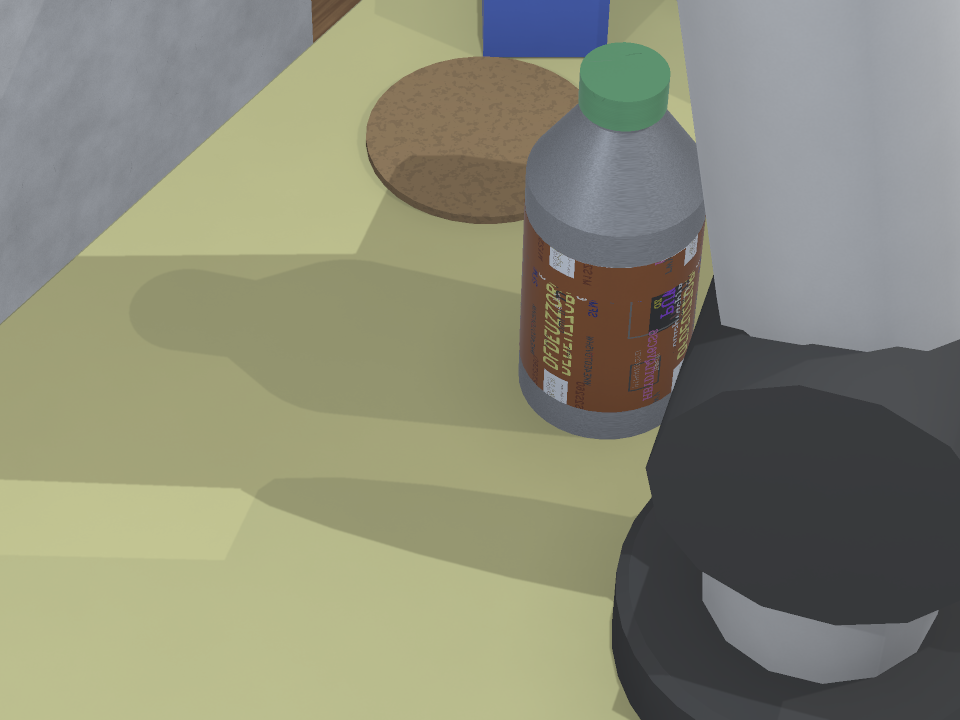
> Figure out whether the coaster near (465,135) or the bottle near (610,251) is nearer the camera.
The bottle.
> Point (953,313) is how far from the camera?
Around 72.2 centimetres.
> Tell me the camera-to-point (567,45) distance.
Around 108.0 centimetres.
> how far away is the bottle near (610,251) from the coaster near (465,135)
Around 19.0 centimetres.
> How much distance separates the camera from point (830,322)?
Around 71.1 centimetres.
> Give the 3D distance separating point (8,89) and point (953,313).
Around 85.6 centimetres.
